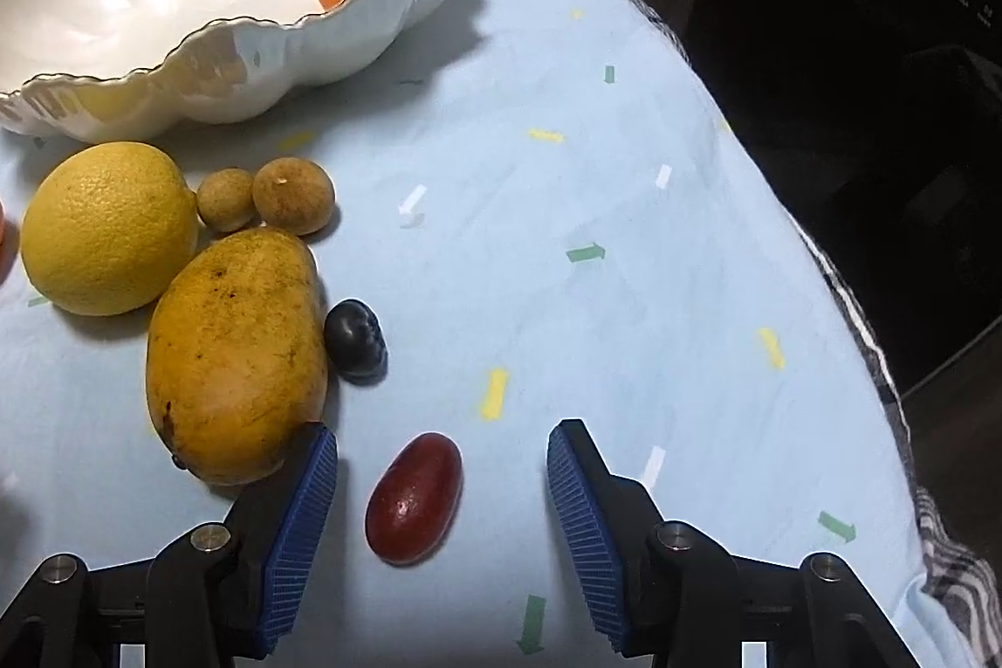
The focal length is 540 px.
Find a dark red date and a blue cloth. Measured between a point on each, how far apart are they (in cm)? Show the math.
Dark red date: at (413, 499), depth ≈ 11.6 cm
Blue cloth: at (607, 216), depth ≈ 18.1 cm
Offset in the image plane ≈ 9.8 cm
Depth offset = 18.1 - 11.6 = 6.5 cm
Straight-line distance = √(offset in the image plane² + depth offset²) = √(9.8² + 6.5²) = 11.8 cm
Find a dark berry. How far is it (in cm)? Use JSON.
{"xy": [355, 338], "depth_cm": 13.9}
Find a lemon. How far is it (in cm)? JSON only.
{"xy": [110, 227], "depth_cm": 12.7}
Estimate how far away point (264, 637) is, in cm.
5.7
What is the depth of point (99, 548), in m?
0.113
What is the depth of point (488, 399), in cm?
14.5
